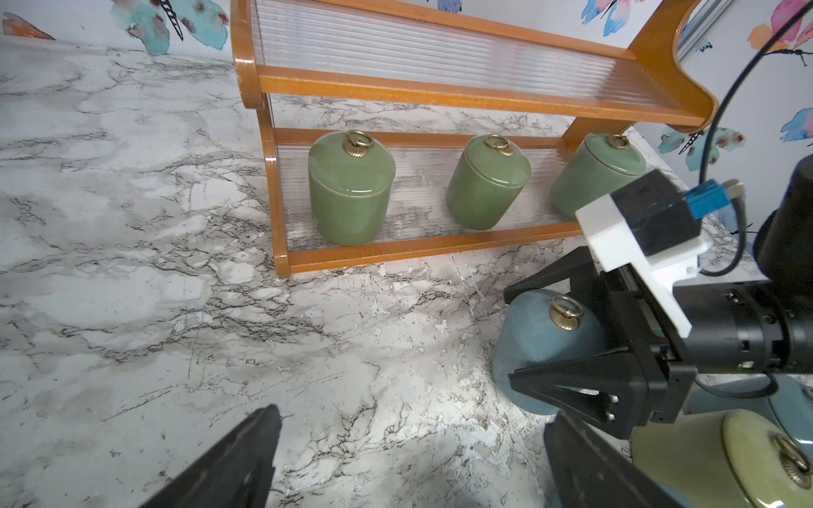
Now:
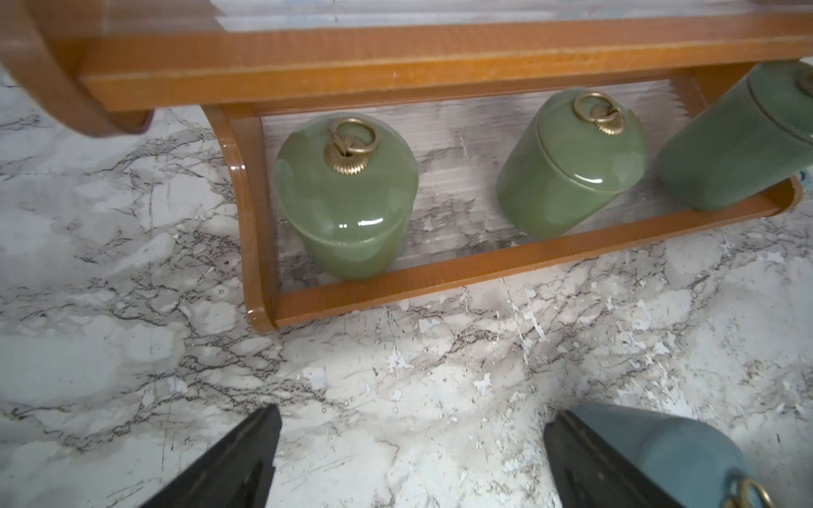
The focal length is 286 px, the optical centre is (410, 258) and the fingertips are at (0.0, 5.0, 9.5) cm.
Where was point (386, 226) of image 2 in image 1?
[374, 192]
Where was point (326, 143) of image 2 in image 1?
[342, 141]
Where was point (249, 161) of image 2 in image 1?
[277, 160]
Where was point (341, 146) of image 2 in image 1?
[352, 141]
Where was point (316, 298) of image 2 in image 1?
[320, 254]
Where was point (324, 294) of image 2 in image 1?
[327, 252]
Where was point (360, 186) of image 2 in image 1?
[359, 168]
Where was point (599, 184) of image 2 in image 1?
[507, 183]
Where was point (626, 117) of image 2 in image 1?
[513, 147]
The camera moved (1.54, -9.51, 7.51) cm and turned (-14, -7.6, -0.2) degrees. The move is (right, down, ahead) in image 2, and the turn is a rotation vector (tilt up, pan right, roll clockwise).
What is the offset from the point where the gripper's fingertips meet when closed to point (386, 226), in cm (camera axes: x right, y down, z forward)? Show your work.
Same point in image 1: (374, 192)
Lens distortion: small
Without the rotation = (374, 192) rotated by (14, 7.6, 0.2) degrees = (411, 113)
Shift in y = 113 - 226 = -113 px
Pixels from centre = 113 - 258 = -145 px
Depth = (focal length · move down - pixels from centre · move ahead) / shift = (286 · (-9.51) - (-145) · 7.51) / (-113) = (-2719.86 - (-1088.95)) / (-113) = -1630.91 / (-113) = 14.4 cm
Right of the camera = (x - centre x) · depth / focal length = (386 - 410) · 14.4 / 286 = -1.2 cm
Down from the camera = (y - centre y) · depth / focal length = (226 - 258) · 14.4 / 286 = -1.6 cm
Offset = (right, down, depth) - fingertips = (-1.2, -1.6, 14.4) - (0.0, 5.0, 9.5) = (-1.2, -6.6, 4.9) cm
If I closed now, would that point be between the fingertips? no
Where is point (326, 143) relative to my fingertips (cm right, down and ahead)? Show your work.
Same point in image 1: (342, 141)
Lens distortion: small
Without the rotation = (342, 141) rotated by (14, 7.6, 0.2) degrees = (375, 52)
Shift in y = 52 - 143 = -91 px
Pixels from centre = 52 - 258 = -206 px
Depth = (focal length · move down - pixels from centre · move ahead) / shift = (286 · (-9.51) - (-206) · 7.51) / (-91) = (-2719.86 - (-1547.06)) / (-91) = -1172.8 / (-91) = 12.9 cm
Right of the camera ≈ -3.8 cm
Down from the camera ≈ -4.9 cm
Offset = (right, down, depth) - fingertips = (-3.8, -4.9, 12.9) - (0.0, 5.0, 9.5) = (-3.8, -9.9, 3.4) cm
If I closed now, would that point be between the fingertips? no
